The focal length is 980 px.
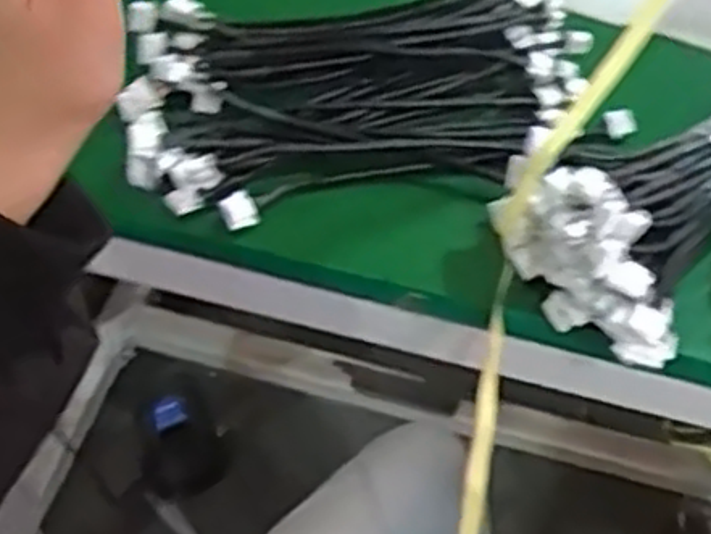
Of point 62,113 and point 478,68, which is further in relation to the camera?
point 478,68

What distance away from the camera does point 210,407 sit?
1241 mm

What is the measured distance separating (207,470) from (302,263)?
798mm

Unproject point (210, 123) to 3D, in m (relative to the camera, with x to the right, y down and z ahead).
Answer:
(-0.067, -0.067, 0.457)

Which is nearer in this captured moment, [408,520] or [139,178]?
[139,178]

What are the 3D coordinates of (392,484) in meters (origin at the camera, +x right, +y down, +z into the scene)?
(0.025, 0.138, 0.639)

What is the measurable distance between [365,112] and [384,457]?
28.3 cm

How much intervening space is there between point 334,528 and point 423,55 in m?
0.291

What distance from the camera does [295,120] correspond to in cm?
45.9

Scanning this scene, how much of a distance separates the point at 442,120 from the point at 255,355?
0.746 meters

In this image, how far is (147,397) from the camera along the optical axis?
4.105 feet

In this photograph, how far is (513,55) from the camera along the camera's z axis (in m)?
0.472

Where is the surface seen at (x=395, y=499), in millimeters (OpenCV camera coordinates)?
(26, 144, 626)

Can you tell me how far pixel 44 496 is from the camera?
1124mm

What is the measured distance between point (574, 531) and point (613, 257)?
0.896m

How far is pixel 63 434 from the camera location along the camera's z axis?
112.3 cm

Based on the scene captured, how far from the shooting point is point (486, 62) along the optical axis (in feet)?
1.558

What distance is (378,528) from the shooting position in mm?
605

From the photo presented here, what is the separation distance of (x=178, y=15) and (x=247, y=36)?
36 millimetres

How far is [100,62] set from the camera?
28.1 cm

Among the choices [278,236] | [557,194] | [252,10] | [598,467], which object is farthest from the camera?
[598,467]

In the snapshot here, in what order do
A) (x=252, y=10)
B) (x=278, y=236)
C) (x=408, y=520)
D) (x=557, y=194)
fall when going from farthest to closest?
(x=408, y=520) > (x=252, y=10) > (x=278, y=236) > (x=557, y=194)

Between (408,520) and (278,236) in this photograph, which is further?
(408,520)
